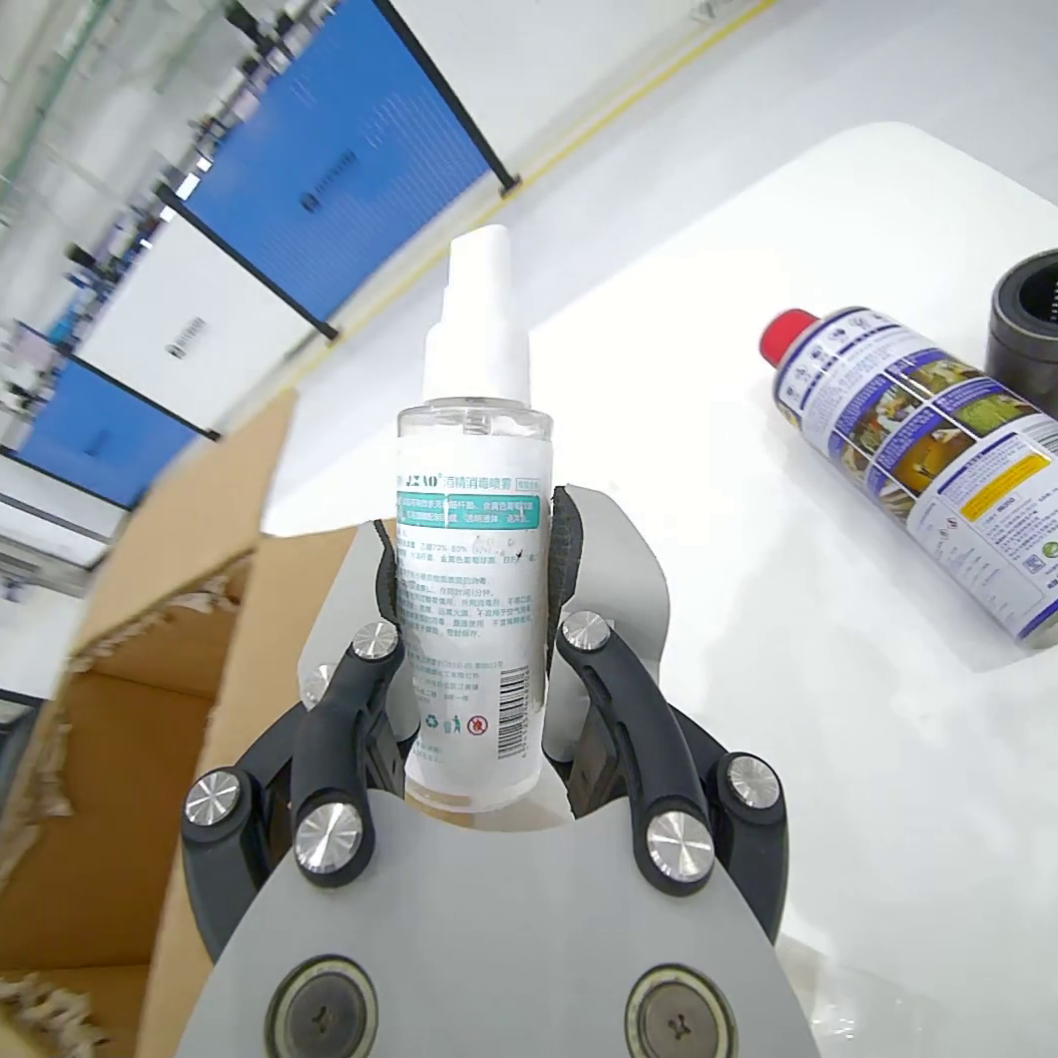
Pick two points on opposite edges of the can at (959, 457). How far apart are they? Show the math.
True span: about 6.5 cm
Edges: (898, 521), (1019, 396)
Apparent span = sqrt((1019 - 898)^2 + (521 - 396)^2) = 174 px
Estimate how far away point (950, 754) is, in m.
0.178
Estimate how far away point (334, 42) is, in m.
2.021
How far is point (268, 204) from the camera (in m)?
2.499
